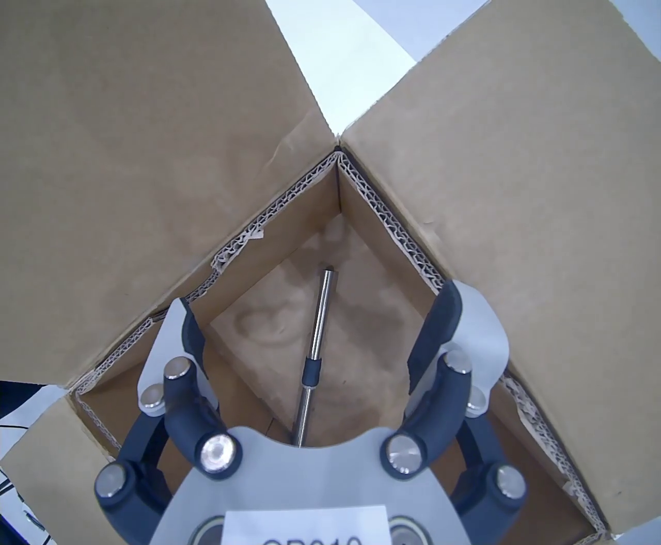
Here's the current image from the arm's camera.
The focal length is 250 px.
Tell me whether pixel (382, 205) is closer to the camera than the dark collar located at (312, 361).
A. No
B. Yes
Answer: B. Yes
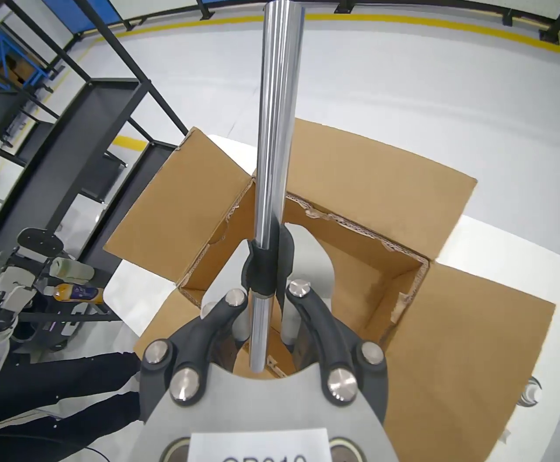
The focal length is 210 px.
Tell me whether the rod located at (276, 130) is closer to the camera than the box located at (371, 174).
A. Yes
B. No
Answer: A. Yes
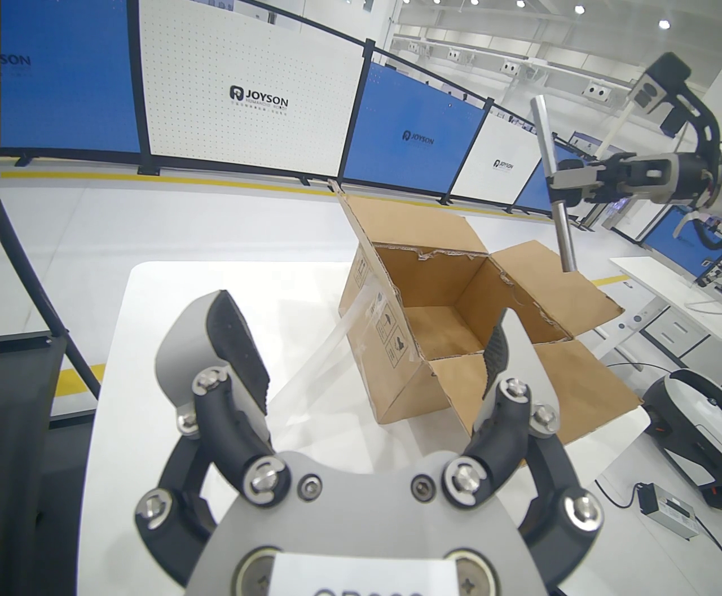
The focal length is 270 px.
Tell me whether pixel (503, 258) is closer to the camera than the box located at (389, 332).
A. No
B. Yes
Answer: A. No
